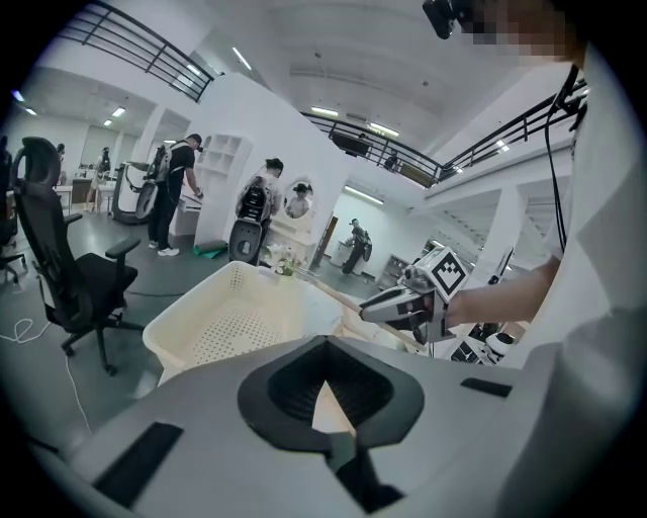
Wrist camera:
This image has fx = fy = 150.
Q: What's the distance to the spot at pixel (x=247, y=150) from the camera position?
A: 205.1 centimeters
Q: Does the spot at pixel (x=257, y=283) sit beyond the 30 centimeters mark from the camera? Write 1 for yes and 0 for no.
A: 1
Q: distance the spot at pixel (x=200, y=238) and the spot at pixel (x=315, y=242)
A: 182.5 centimeters
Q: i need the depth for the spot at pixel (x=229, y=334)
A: 35.7 centimeters
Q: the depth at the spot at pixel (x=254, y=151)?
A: 206.9 centimeters
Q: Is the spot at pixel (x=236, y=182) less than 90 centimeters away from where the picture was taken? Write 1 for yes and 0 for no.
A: 0
